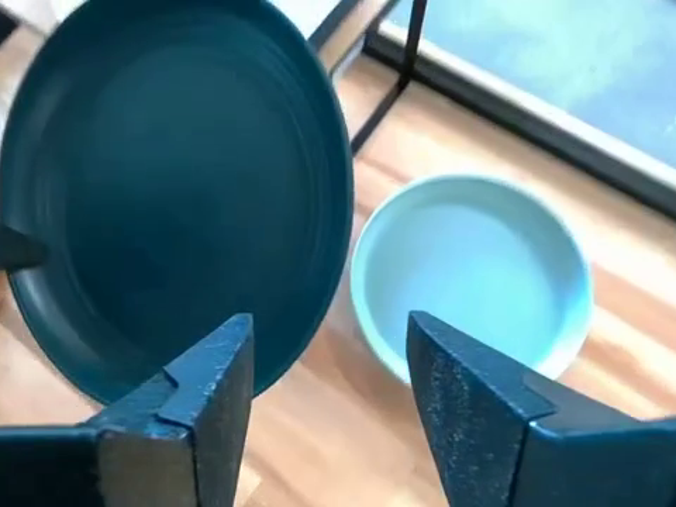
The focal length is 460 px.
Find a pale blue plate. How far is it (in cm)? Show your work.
Location: (472, 275)
Endpoints: (349, 280), (588, 273)
Span in pixels = √((588 − 349)² + (280 − 273)²) = 239 px
Real span ≈ 18.8 cm
Distance = focal length × real span / span in pixels = 460 × 18.8 / 239 = 36.2 cm
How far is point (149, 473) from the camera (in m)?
0.044
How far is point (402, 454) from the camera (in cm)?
34.9
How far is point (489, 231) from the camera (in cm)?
39.2
